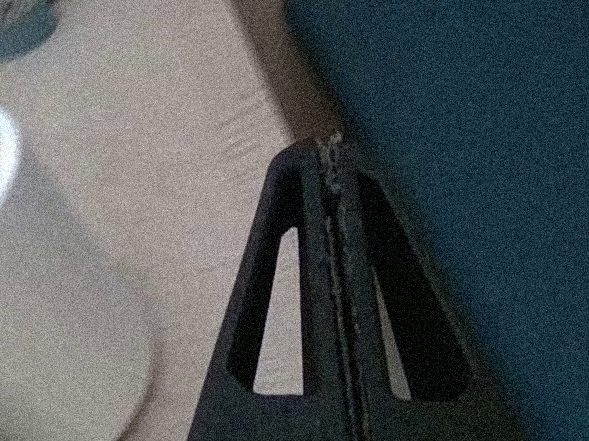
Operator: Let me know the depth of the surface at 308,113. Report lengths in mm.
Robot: Approx. 1767 mm
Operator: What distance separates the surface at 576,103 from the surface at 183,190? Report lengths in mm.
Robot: Approx. 637 mm
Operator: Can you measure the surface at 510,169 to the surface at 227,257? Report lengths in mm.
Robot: Approx. 533 mm
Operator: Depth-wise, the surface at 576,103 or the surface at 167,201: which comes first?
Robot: The surface at 167,201
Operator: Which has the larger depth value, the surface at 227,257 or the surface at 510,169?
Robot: The surface at 510,169
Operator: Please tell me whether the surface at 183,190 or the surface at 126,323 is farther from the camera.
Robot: The surface at 183,190
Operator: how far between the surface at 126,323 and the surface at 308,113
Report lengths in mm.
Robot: Approx. 1256 mm
